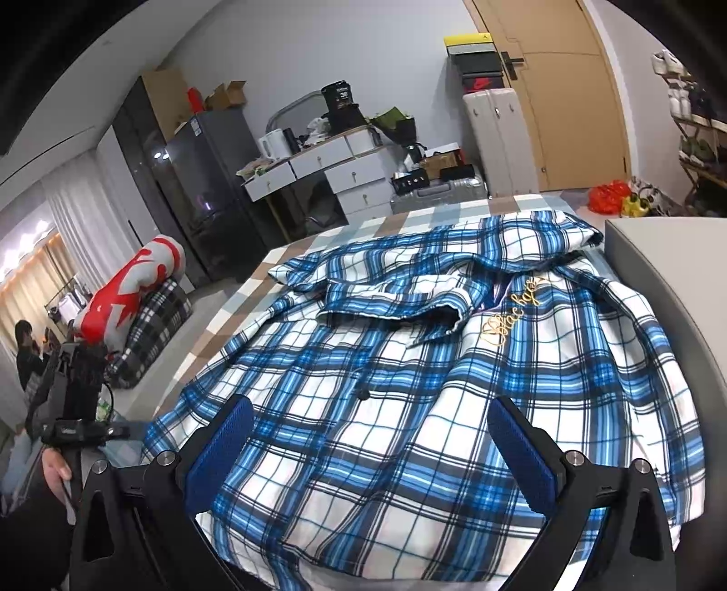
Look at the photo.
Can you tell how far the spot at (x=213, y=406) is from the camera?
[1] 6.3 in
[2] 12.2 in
2

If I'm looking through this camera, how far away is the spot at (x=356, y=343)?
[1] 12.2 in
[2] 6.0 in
1

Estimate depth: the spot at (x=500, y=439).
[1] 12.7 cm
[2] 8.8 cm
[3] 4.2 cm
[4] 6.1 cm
2

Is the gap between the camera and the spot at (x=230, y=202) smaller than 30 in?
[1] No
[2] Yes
1

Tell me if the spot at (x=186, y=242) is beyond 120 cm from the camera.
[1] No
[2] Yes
2

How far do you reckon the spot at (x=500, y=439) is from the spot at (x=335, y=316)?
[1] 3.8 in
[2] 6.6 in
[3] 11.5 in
3

